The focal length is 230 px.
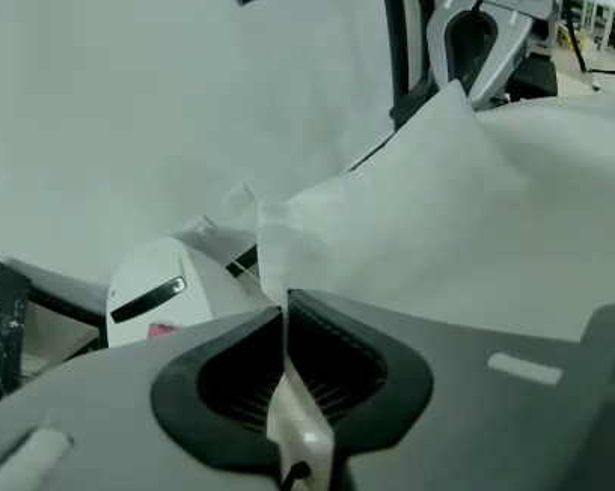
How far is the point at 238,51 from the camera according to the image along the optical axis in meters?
0.451

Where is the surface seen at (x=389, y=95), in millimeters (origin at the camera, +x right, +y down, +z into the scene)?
(418, -696, 914)

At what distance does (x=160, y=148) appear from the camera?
0.517m

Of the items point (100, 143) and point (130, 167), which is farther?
point (130, 167)

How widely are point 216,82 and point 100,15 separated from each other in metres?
0.341

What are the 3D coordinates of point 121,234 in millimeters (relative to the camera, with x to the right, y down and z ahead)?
(-602, -5, 613)

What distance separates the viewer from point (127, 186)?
1.730ft

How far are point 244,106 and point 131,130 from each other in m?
0.336

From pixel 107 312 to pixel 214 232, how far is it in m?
0.470

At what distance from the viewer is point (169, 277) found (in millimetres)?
583

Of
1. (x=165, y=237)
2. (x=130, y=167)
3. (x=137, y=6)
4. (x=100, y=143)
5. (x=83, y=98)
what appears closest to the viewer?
(x=137, y=6)

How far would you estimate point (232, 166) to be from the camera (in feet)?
2.304

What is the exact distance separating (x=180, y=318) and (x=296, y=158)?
0.680 m

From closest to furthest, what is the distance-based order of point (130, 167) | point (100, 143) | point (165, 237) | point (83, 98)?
1. point (83, 98)
2. point (100, 143)
3. point (130, 167)
4. point (165, 237)

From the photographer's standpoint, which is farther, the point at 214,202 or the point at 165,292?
the point at 214,202

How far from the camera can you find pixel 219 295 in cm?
63.8

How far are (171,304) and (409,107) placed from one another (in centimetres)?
84.6

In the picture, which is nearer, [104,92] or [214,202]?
[104,92]

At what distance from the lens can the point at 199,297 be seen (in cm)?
57.0

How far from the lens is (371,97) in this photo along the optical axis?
853 millimetres

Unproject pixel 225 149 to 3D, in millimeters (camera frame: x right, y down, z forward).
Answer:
(-261, -297, 645)

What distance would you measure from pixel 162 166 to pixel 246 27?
471 mm

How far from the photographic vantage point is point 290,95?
0.641 meters
